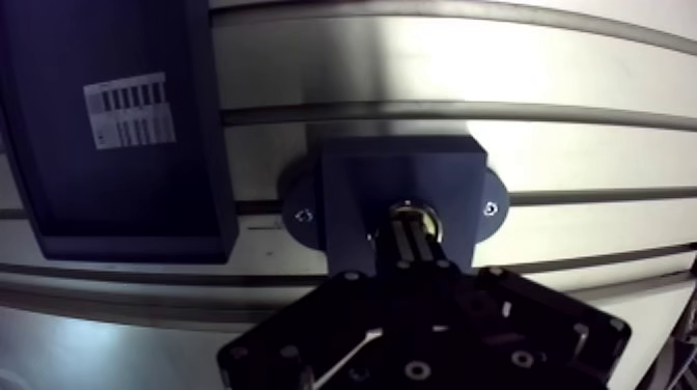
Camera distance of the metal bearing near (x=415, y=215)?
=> The metal bearing near (x=415, y=215) sits 6.9in from the camera.
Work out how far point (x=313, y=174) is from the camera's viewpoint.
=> The picture puts point (x=313, y=174) at a depth of 7.4in.
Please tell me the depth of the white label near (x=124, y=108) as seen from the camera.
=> The white label near (x=124, y=108) appears at a camera distance of 7.0in.
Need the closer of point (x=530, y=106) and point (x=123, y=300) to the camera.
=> Of point (x=530, y=106) and point (x=123, y=300), the lower depth value goes to point (x=530, y=106).
